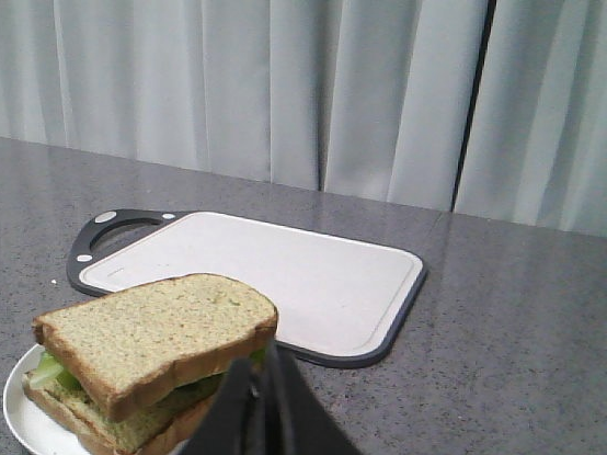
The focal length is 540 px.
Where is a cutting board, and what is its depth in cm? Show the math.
Position in the image: (342, 293)
Opposite edges: (71, 248), (404, 315)
Apparent span = sqrt((404 - 71)^2 + (315 - 248)^2) = 340 px
Physical span: about 35.3 cm
Depth = focal length * physical span / apparent span = 540 * 35.3 / 340 = 56.1 cm
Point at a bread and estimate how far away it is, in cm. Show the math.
Position in the image: (142, 340)
Opposite edges: (69, 371), (276, 310)
Apparent span = sqrt((276 - 69)^2 + (371 - 310)^2) = 216 px
Physical span: about 13.7 cm
Depth = focal length * physical span / apparent span = 540 * 13.7 / 216 = 34.2 cm
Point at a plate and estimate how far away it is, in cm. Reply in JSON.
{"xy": [55, 446], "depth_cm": 33.1}
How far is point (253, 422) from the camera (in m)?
0.089
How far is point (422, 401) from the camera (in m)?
0.382
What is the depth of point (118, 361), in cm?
31.0
